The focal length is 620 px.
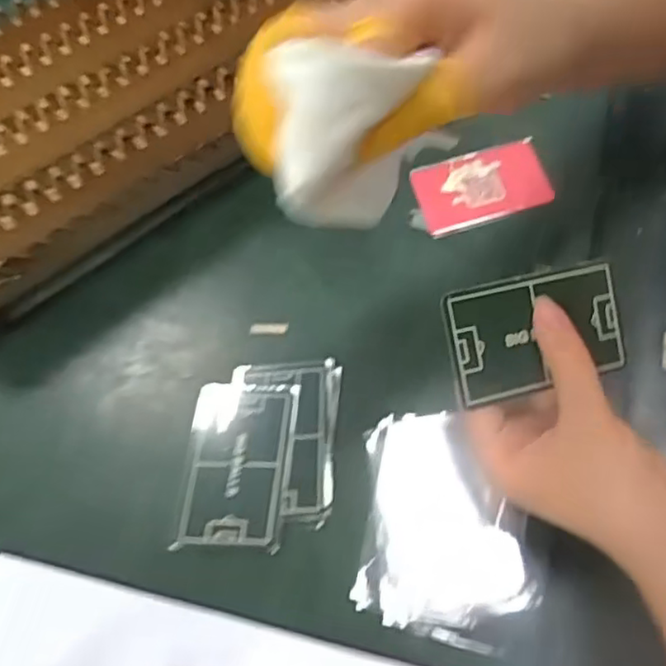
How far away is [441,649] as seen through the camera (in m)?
0.30

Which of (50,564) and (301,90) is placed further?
(50,564)

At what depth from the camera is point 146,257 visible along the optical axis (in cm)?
42.0

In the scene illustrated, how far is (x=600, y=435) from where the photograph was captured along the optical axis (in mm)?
252

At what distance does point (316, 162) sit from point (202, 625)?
0.25 m

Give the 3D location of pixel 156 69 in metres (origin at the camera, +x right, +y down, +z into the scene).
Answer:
(-0.110, -0.171, 0.412)

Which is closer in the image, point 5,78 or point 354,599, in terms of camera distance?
point 354,599

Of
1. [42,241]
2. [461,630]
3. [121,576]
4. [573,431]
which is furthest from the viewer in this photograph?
[42,241]

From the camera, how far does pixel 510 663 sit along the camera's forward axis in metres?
0.29

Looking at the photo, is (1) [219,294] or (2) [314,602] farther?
(1) [219,294]

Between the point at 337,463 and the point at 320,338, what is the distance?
7.7 cm

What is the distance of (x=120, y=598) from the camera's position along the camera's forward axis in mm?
338

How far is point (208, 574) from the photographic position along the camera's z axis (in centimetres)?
33.3

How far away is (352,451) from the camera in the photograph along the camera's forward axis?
13.63 inches

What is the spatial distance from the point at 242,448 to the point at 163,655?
4.04 inches

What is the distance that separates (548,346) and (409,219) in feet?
0.55

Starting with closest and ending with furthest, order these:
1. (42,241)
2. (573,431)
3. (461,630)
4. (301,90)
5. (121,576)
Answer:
(301,90)
(573,431)
(461,630)
(121,576)
(42,241)

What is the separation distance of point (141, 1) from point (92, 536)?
341 millimetres

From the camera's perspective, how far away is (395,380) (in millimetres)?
356

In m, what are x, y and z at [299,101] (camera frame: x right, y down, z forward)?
(-0.008, -0.066, 0.177)

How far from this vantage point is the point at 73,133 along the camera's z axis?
41.5cm

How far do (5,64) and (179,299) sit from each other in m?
0.19

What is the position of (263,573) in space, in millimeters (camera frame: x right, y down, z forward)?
(-31, 119, 327)
